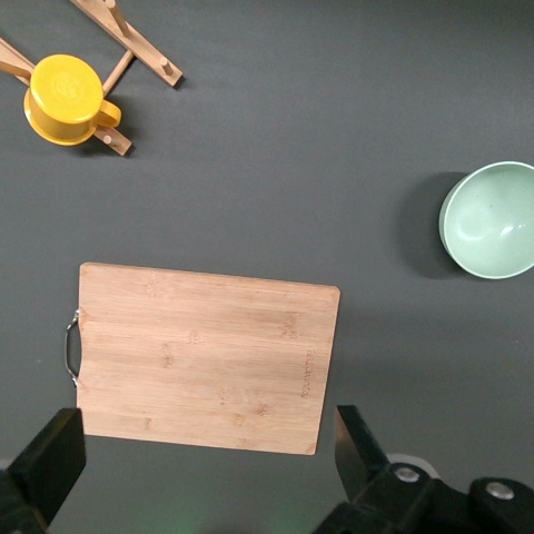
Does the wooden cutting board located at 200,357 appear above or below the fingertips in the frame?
above
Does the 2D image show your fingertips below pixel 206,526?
nope
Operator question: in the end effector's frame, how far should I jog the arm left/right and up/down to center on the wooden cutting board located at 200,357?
left 1.5 in and down 3.3 in
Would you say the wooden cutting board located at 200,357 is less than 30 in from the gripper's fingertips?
yep
